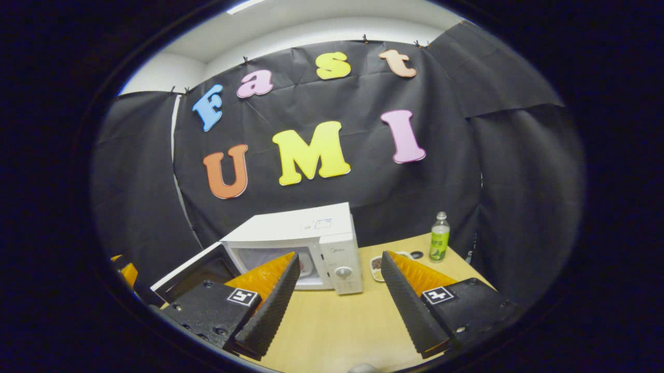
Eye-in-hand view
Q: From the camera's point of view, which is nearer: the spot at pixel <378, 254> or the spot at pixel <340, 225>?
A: The spot at pixel <340, 225>
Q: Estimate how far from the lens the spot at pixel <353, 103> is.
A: 0.709 m
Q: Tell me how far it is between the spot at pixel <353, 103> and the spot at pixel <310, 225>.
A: 0.664 m
